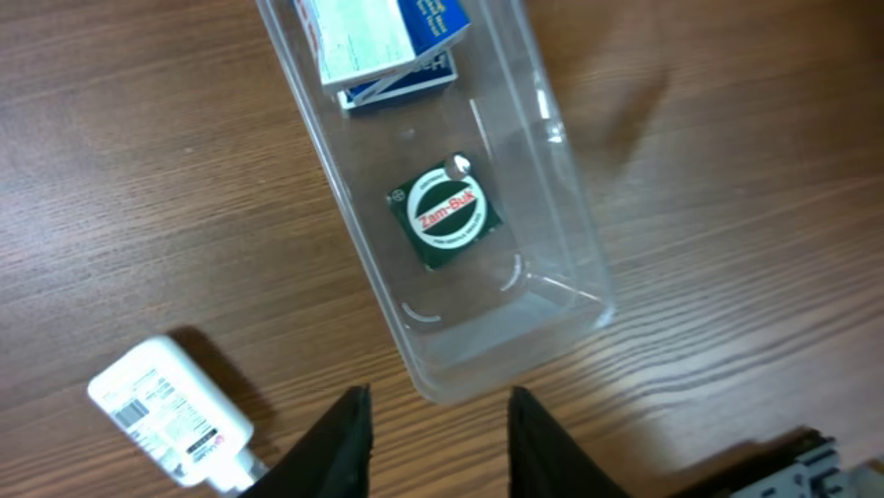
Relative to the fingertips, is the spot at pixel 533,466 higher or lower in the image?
lower
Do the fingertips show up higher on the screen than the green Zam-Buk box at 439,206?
no
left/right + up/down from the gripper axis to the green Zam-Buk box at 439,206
left: 0.2 centimeters, down: 3.4 centimeters
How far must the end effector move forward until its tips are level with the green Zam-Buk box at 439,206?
21.1 centimeters
